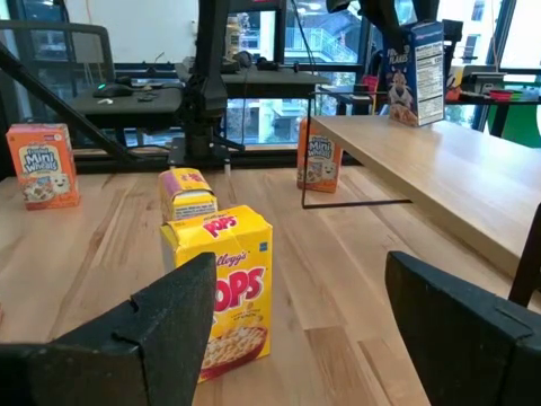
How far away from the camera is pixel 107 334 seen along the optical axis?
61 mm

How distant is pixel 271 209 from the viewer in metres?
0.588

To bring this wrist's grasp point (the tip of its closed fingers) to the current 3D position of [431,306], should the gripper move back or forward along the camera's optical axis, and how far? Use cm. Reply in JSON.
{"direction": "back", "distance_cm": 2.9}

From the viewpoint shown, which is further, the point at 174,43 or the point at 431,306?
the point at 174,43

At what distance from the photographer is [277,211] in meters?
0.579

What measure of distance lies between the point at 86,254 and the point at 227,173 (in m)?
0.347

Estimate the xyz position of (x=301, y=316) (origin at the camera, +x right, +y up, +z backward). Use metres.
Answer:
(0.031, -0.111, -0.359)

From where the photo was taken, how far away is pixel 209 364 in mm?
280

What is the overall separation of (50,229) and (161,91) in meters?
0.862

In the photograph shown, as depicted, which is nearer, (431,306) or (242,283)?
(431,306)

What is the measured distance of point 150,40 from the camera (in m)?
3.181

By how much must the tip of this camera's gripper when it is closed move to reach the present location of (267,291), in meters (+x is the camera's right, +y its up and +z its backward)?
(-0.013, -0.050, -0.175)

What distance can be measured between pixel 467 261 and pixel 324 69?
328.6 centimetres

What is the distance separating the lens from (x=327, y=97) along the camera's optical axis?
106.75 inches

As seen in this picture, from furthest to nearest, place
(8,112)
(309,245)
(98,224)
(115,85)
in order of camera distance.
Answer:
(115,85), (8,112), (98,224), (309,245)

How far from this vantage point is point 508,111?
3.031m

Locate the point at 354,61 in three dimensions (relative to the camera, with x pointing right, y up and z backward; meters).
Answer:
(0.813, 1.368, -3.527)

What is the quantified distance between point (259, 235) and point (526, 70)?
169.54 inches

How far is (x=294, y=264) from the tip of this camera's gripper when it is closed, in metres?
0.340

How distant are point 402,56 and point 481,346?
462 mm

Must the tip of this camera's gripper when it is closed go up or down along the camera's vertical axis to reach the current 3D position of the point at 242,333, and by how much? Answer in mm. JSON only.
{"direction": "down", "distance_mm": 84}

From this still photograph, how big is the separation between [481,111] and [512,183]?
343.3 cm

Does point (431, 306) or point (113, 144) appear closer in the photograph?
point (431, 306)

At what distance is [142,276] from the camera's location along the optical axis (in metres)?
0.411

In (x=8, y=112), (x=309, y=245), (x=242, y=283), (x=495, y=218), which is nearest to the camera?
(x=495, y=218)

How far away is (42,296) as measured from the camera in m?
0.375

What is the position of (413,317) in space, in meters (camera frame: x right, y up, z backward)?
(0.035, -0.028, -0.088)
